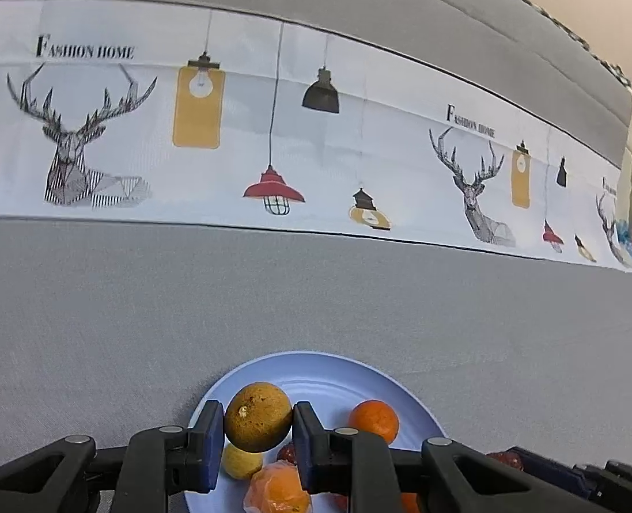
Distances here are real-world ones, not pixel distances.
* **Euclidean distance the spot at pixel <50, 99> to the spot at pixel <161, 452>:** 513 millimetres.
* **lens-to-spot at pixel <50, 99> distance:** 432 millimetres.
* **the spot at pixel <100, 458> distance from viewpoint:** 83 millimetres.
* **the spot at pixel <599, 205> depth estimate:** 956 millimetres.
